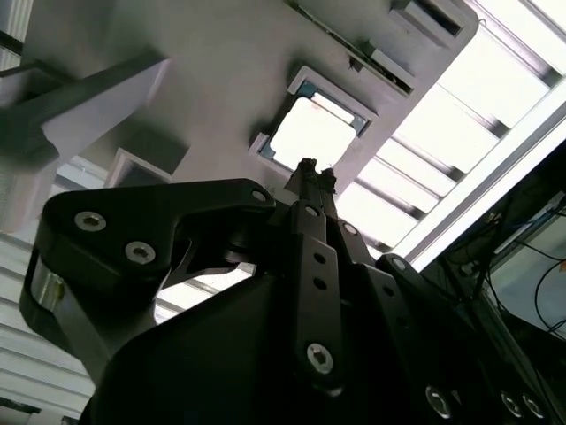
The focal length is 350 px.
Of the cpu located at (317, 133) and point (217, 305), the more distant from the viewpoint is the cpu located at (317, 133).
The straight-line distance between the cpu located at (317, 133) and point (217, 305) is 6.3 in.
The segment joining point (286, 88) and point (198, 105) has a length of 2.2 in.
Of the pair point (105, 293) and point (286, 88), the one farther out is point (286, 88).
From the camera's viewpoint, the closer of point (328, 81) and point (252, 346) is point (252, 346).
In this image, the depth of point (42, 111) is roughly 4.4 in.
